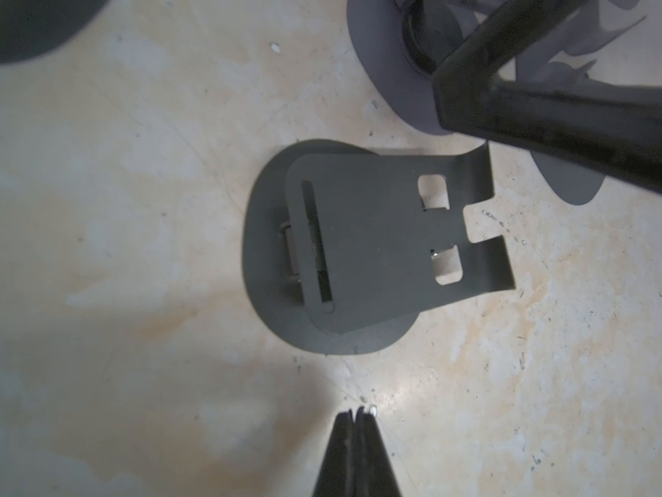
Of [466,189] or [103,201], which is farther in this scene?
[466,189]

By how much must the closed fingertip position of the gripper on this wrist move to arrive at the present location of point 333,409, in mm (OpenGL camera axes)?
(-4, -2, -10)

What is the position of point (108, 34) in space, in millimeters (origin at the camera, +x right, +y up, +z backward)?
(-69, 62, -95)

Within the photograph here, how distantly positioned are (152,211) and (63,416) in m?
0.06

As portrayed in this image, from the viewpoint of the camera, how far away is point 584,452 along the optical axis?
0.15m

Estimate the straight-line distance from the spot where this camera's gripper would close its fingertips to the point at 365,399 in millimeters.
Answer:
17

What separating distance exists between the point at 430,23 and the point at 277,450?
0.18 meters

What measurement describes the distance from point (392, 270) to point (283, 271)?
0.04 meters

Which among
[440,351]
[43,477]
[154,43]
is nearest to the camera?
[43,477]

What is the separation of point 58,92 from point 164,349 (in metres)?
0.08

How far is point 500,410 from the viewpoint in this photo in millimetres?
130

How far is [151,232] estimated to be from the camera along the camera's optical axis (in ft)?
0.30

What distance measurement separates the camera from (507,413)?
13.1 cm

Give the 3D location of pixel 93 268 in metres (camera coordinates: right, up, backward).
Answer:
(-0.069, -0.006, -0.085)

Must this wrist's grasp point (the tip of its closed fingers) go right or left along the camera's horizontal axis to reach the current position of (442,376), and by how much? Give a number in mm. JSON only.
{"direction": "right", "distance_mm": 45}

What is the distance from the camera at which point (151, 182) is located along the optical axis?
0.306ft

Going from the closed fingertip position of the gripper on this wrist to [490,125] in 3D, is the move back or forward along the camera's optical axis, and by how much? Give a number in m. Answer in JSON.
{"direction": "back", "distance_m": 0.022}

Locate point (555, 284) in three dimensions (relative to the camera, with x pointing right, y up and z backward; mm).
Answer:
(131, -20, -154)

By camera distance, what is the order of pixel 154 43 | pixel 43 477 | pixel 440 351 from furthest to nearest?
1. pixel 440 351
2. pixel 154 43
3. pixel 43 477

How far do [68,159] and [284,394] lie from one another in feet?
0.31

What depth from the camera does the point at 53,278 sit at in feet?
0.27

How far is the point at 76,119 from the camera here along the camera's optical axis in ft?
0.29

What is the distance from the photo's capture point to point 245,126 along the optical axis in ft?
0.35

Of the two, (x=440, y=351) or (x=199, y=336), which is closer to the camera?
(x=199, y=336)

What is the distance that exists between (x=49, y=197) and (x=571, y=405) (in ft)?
0.81

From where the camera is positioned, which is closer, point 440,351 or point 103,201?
point 103,201

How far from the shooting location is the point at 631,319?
17.6 cm
